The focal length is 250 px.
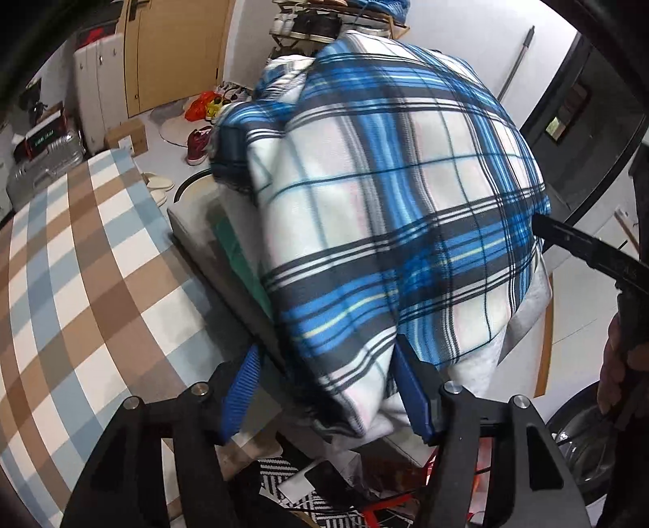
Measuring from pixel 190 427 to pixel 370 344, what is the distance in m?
0.07

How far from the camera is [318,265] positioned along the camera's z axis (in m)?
0.09

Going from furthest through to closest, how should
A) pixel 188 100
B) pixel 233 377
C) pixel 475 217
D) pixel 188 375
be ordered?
pixel 188 100
pixel 188 375
pixel 475 217
pixel 233 377

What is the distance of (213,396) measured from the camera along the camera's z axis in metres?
0.07

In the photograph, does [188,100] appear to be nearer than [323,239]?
No

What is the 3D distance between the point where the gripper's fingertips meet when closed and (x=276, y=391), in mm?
89

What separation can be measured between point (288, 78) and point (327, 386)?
0.15m

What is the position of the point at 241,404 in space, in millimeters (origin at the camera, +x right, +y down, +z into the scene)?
(-32, 47, 82)

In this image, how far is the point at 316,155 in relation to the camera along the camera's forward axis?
3.64 inches

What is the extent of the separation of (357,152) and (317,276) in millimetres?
55

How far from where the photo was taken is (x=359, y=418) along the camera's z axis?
0.09 m

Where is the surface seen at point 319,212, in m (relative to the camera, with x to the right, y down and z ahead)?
(-0.003, -0.025, 0.092)

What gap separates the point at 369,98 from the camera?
0.319 ft

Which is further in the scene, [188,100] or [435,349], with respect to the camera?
[188,100]

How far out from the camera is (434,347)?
0.389 ft

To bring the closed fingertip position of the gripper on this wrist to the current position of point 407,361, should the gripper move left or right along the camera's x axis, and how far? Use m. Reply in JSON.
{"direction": "right", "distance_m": 0.031}

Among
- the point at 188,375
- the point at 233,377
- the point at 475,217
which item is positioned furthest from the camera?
the point at 188,375

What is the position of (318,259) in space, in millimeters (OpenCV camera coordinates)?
(-3, -7, 91)

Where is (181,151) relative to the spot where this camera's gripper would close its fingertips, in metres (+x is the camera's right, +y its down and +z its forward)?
(-0.693, -0.641, 0.811)

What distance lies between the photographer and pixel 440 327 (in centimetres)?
11.9

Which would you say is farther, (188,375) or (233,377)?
(188,375)

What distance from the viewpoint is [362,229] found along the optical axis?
98 millimetres

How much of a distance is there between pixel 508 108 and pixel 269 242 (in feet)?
3.74

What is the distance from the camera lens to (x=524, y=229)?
0.13m

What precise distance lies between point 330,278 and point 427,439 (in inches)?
2.56

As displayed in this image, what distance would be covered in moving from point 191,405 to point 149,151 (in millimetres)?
1362

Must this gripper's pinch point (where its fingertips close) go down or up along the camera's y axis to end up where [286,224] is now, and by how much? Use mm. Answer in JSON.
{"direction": "up", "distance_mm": 54}
